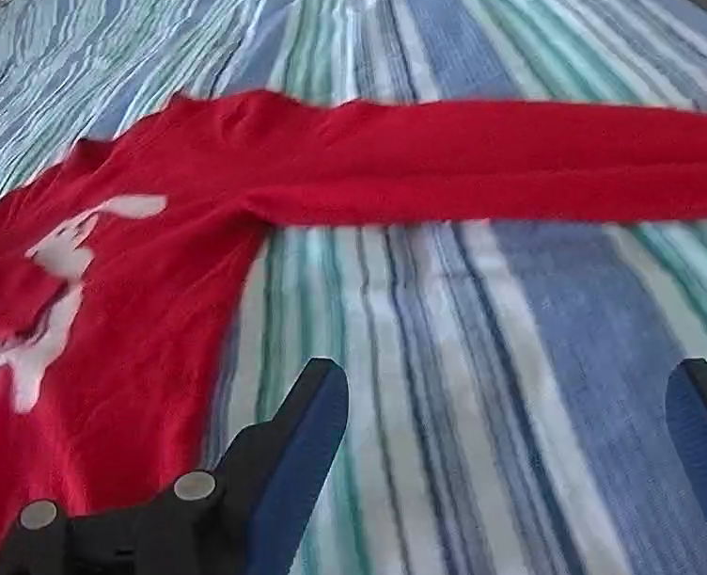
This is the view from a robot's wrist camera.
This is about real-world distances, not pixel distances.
Please determine how far apart pixel (205, 521) and pixel (404, 435) are. approx. 15.6 cm
Please determine how far apart pixel (204, 328) and pixel (580, 167) are. approx. 21.9 cm
Please determine how far apart pixel (406, 256) and pixel (674, 187) are. approx. 14.1 cm
camera to pixel (404, 435) distance pls approx. 22.6 cm
Who's closer to the camera, pixel (406, 256) or pixel (674, 187)? pixel (674, 187)
